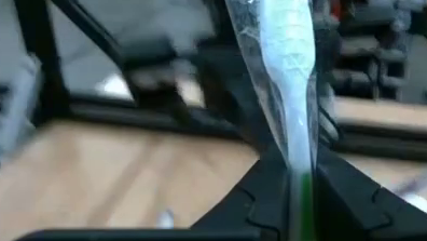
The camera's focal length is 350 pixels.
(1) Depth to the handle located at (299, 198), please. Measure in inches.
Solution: around 3.4 inches
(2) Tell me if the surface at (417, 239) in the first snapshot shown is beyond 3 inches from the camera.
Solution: no
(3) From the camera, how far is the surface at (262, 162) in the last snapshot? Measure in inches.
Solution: around 3.5 inches
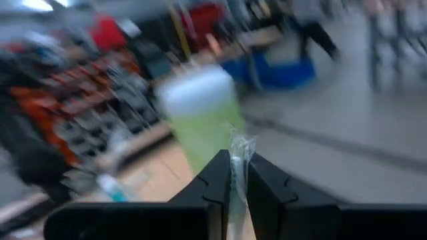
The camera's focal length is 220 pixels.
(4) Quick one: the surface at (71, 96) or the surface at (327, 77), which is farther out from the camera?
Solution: the surface at (327, 77)
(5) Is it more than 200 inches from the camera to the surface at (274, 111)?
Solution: no
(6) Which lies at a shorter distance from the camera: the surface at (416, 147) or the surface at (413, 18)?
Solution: the surface at (416, 147)
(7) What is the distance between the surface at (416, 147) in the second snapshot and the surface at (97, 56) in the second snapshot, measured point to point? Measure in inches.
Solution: around 100.7 inches
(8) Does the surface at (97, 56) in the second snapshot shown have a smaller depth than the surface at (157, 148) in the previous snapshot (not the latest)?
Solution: no
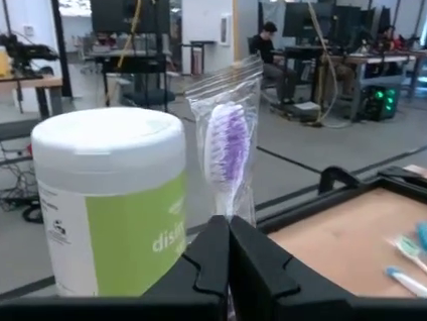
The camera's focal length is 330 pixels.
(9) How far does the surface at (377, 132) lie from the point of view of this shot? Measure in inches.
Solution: around 157.6 inches
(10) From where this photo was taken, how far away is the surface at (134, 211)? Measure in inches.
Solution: around 7.9 inches
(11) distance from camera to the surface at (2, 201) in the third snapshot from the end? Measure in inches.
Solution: around 17.2 inches
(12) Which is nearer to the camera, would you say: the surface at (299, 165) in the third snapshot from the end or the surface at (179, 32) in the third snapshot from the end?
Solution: the surface at (299, 165) in the third snapshot from the end
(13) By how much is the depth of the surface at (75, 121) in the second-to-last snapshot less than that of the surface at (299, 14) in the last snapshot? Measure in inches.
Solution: 98.3 inches
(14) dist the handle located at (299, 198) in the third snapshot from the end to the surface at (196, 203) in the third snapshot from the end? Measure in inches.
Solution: around 13.6 inches
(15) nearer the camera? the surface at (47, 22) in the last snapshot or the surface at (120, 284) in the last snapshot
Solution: the surface at (120, 284) in the last snapshot
